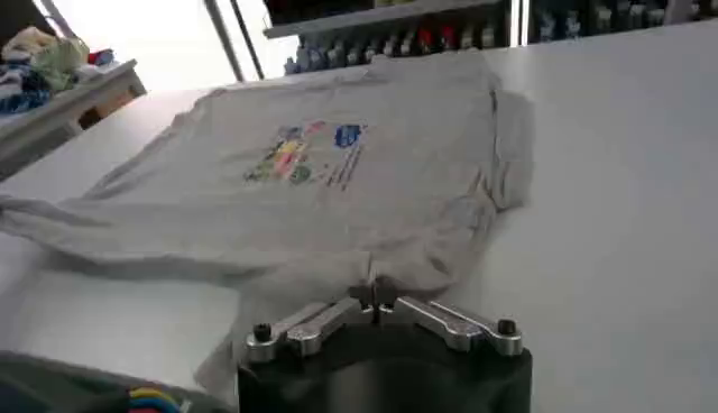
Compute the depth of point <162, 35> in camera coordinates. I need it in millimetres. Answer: 2354 millimetres, roughly.
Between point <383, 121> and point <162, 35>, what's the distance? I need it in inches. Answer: Somewhere around 98.0 inches.
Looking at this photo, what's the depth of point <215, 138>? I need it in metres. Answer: Roughly 0.581 metres.
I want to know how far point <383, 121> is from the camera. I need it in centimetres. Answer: Somewhere near 49.9 centimetres.
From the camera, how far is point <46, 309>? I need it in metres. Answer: It's 0.359 metres away.
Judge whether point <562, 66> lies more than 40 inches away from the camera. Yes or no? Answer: no
